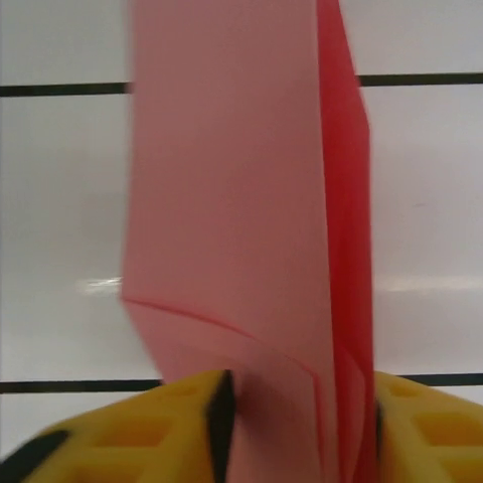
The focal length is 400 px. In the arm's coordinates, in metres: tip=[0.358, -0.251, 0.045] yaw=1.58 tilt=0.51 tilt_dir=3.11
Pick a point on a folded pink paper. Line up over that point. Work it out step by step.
Folded pink paper: at (235, 181)
Where the gripper would land: (292, 361)
Error right in the image ≈ -0.018 m
Error up in the image ≈ 0.055 m
Image right, in the arm's axes = (cos(yaw), sin(yaw)) = (cos(1.58), sin(1.58)) = (-0.009, 1.000)
Image up, in the arm's axes = (-sin(yaw), cos(yaw)) = (-1.000, -0.009)
Move = error right · image right + error up · image up = -0.018 · (-0.009, 1.000) + 0.055 · (-1.000, -0.009) = (-0.055, -0.018) m
Goal = tip + move = (0.358, -0.251) + (-0.055, -0.018) = (0.303, -0.269) m
Length of the move = √((-0.055)² + (-0.018)²) = 0.058 m
Lined up to begin with (within 0.02 m)? 0.058 ≥ 0.02, so no
